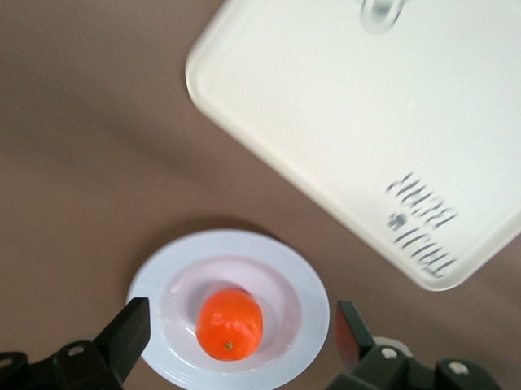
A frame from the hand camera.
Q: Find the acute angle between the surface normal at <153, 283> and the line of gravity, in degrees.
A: 12
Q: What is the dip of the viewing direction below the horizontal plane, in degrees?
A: 73
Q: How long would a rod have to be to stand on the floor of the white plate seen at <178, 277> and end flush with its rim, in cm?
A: 1.7
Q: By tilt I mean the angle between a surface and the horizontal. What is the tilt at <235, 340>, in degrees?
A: 10
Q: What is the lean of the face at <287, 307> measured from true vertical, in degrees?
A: 71
